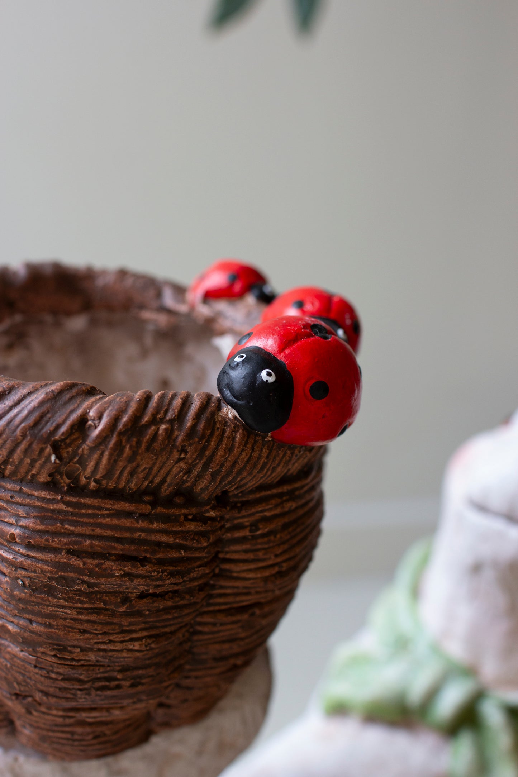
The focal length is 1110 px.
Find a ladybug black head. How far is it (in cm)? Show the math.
Position in the image: (257, 389)
Opposite edges: (238, 351), (279, 428)
Size in pixels = √((279 − 238)² + (428 − 351)²) = 87 px
Physical size ≈ 1.7 cm
Distance from the camera = focal length × physical size / size in pixels = 1110 × 1.7 / 87 = 21.7 cm
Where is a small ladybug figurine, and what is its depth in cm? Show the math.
Position in the image: (293, 381)
Opposite edges: (228, 359), (359, 404)
Size in pixels = √((359 − 228)² + (404 − 359)²) = 139 px
Physical size ≈ 2.8 cm
Distance from the camera = focal length × physical size / size in pixels = 1110 × 2.8 / 139 = 22.4 cm
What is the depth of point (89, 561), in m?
0.220
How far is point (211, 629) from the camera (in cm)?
25.0
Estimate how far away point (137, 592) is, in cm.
22.7
